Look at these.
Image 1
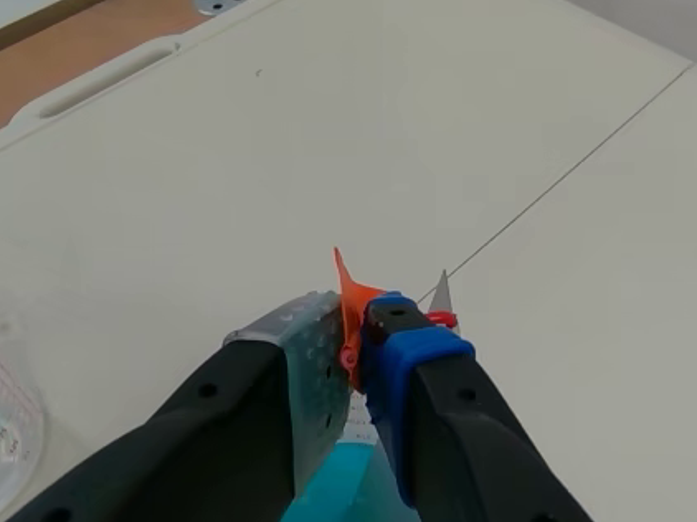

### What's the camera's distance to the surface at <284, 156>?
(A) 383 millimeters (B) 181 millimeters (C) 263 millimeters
(A) 383 millimeters

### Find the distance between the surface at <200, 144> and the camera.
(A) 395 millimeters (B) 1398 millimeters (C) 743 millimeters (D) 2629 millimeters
(A) 395 millimeters

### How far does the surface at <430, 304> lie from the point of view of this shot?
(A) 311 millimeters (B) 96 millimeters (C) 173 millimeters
(A) 311 millimeters

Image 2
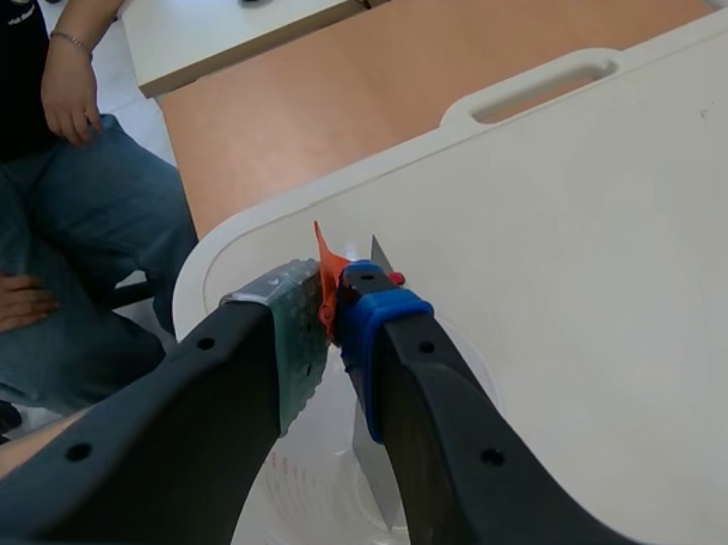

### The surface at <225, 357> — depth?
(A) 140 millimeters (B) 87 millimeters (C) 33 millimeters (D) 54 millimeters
(B) 87 millimeters

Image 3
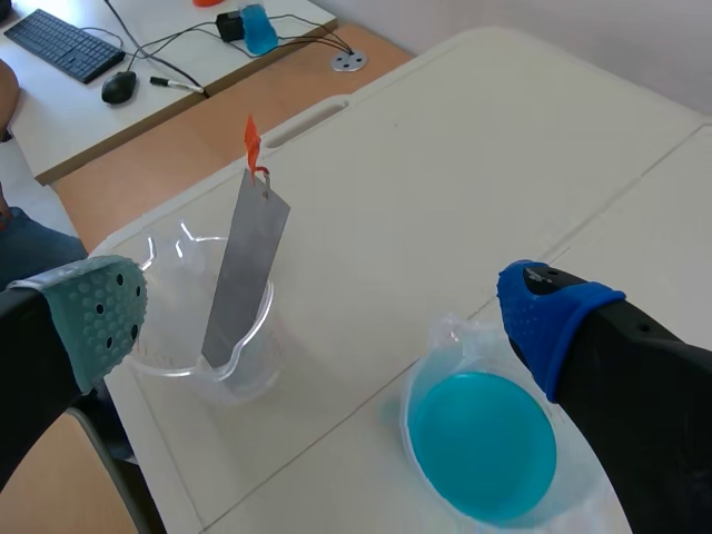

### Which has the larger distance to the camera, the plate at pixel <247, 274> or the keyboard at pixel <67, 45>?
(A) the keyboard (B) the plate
(A) the keyboard

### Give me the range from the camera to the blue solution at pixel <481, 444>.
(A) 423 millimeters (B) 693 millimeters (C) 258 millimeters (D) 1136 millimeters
(C) 258 millimeters

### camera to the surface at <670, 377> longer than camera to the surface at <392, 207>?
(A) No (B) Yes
(A) No

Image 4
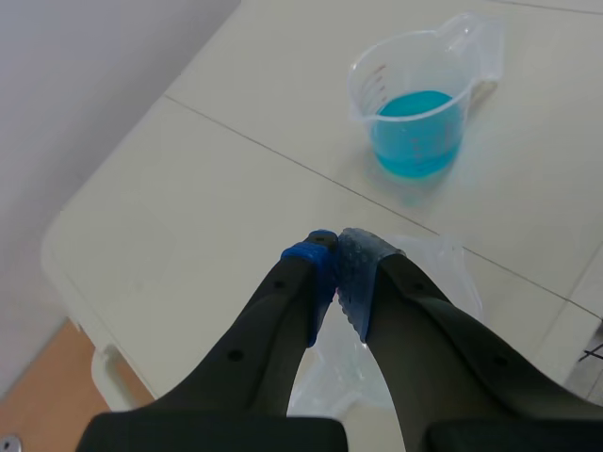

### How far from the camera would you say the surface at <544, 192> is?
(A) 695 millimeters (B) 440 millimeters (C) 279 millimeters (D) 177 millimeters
(C) 279 millimeters

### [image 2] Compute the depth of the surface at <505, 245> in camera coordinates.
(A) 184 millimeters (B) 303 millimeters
(B) 303 millimeters

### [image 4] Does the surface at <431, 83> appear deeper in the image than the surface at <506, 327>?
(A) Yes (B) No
(A) Yes

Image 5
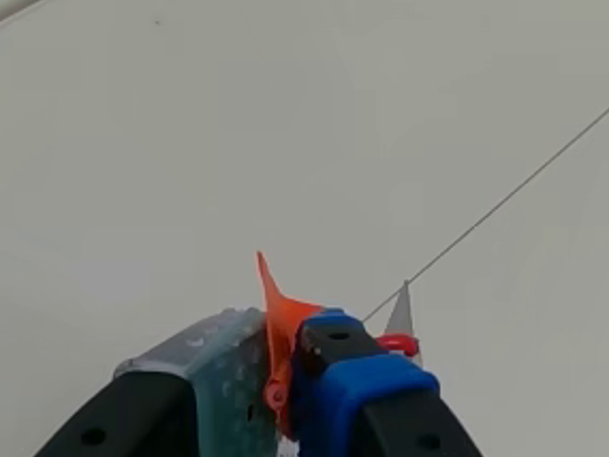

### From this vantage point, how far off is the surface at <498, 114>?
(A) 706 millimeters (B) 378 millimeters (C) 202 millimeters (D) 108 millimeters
(B) 378 millimeters

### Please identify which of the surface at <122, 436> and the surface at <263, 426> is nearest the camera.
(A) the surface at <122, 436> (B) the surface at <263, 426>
(A) the surface at <122, 436>

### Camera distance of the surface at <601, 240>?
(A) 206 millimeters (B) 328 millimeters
(B) 328 millimeters

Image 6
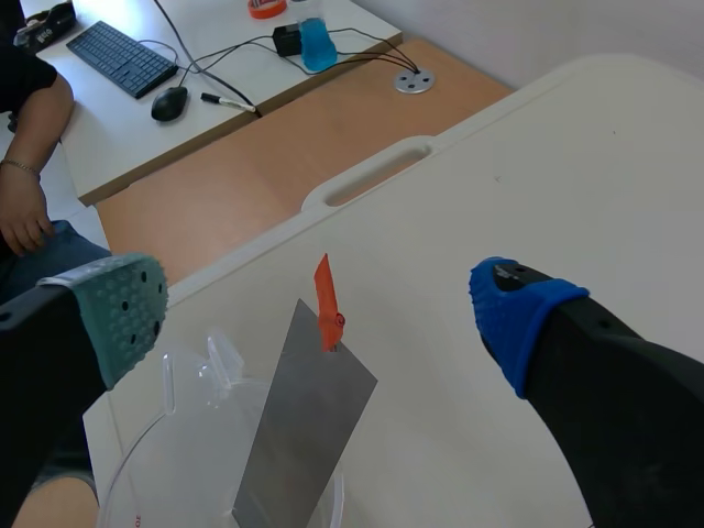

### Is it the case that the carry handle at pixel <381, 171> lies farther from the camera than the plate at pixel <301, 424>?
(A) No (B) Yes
(B) Yes

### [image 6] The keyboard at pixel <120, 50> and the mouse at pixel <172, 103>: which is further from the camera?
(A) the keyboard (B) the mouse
(A) the keyboard

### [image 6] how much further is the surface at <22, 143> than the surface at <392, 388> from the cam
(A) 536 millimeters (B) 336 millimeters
(A) 536 millimeters

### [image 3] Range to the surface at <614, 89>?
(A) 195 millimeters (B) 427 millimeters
(B) 427 millimeters

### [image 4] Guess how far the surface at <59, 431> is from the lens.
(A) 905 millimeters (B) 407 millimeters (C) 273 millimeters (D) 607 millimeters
(D) 607 millimeters

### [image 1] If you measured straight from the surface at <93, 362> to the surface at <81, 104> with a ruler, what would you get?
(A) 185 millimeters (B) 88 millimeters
(A) 185 millimeters

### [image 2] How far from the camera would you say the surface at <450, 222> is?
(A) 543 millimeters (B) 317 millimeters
(B) 317 millimeters

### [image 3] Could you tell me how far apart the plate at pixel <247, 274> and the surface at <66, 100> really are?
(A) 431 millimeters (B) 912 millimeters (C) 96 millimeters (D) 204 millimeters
(B) 912 millimeters

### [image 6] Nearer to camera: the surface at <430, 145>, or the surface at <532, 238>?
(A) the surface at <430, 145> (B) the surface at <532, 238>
(B) the surface at <532, 238>

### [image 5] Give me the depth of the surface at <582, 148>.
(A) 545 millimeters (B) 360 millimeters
(B) 360 millimeters

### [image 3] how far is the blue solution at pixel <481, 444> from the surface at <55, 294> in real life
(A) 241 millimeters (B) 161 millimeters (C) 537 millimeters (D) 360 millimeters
(A) 241 millimeters

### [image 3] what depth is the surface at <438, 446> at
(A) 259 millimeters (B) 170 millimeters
(A) 259 millimeters

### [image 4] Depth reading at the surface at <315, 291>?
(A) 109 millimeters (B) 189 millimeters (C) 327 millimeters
(A) 109 millimeters

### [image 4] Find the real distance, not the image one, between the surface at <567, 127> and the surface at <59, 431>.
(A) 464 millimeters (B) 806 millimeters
(B) 806 millimeters

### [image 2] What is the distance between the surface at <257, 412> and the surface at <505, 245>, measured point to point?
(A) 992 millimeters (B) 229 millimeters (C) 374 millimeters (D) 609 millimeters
(B) 229 millimeters

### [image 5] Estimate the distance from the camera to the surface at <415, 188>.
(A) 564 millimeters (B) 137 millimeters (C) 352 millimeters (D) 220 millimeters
(C) 352 millimeters

